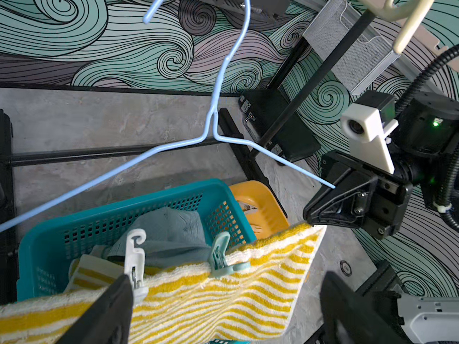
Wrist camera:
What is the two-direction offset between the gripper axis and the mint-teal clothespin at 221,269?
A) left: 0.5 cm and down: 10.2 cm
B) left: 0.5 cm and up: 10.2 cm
A)
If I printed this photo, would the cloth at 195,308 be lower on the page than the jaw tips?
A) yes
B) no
A)
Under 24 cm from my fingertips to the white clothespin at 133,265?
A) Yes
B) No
A)
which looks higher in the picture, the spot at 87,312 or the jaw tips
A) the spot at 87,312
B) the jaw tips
B)
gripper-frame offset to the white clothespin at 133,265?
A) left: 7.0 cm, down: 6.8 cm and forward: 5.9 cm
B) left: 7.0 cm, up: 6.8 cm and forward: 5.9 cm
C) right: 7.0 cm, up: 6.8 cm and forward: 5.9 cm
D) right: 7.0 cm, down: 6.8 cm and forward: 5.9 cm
A)
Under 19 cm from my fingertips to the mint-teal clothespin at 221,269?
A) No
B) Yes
B)
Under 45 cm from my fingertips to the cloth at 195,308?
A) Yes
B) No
A)
